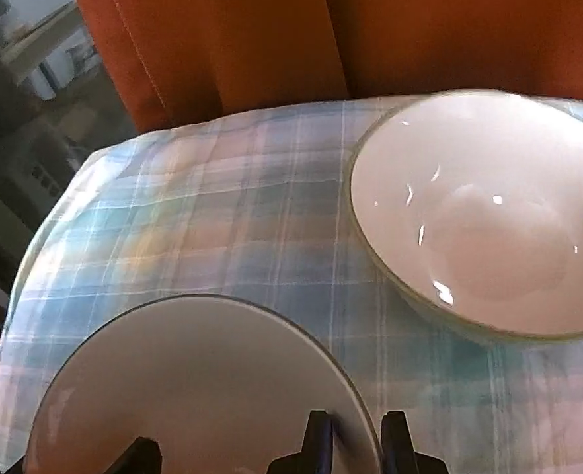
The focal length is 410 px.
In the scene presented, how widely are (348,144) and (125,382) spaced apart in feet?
0.63

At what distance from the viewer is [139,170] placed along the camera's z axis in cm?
30.0

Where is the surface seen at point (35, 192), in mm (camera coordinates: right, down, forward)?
(-839, -188, 1147)

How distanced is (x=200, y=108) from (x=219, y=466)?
283mm

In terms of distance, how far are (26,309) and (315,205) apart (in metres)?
0.22

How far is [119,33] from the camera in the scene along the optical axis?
0.28 meters

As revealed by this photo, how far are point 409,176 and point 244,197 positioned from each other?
117 mm

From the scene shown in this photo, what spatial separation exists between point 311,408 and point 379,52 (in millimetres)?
241

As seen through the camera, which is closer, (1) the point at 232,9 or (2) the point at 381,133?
(2) the point at 381,133

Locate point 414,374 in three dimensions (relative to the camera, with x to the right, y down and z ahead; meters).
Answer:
(0.052, 0.058, 0.163)

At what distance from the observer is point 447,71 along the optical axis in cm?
26.8

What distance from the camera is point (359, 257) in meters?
0.21

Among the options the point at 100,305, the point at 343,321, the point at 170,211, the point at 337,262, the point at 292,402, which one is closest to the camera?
the point at 292,402

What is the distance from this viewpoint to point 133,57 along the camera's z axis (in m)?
0.30

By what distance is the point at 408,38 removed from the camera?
0.820 feet

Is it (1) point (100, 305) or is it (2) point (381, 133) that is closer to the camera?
(2) point (381, 133)

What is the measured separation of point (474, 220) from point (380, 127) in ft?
0.20

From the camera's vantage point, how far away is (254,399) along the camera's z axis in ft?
0.44

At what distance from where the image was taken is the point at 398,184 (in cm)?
16.0

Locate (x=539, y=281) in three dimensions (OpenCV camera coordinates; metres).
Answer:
(0.112, 0.016, 0.162)

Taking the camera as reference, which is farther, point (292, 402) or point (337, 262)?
point (337, 262)

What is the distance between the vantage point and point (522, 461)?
0.13m

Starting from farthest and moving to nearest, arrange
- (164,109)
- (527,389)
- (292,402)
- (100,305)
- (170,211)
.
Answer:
1. (164,109)
2. (170,211)
3. (100,305)
4. (527,389)
5. (292,402)
